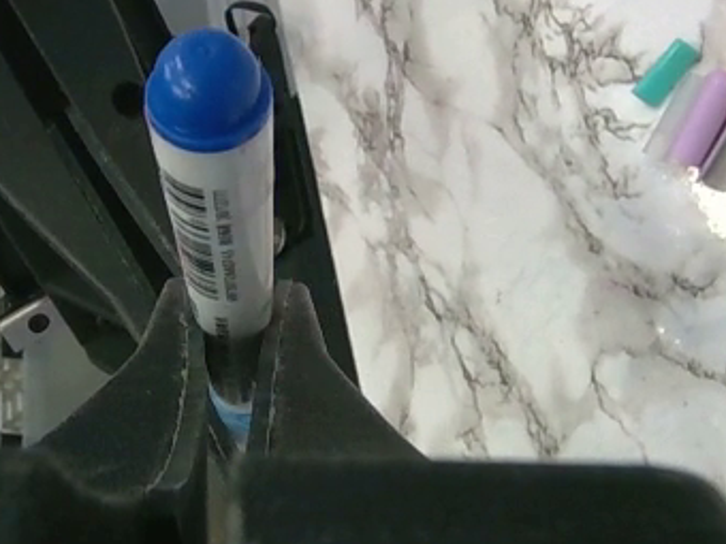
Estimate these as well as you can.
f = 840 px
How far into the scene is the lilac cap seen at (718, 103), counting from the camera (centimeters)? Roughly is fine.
33 centimeters
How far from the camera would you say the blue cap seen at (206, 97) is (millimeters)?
82 millimeters
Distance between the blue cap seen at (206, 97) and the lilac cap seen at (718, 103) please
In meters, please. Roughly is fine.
0.31 meters
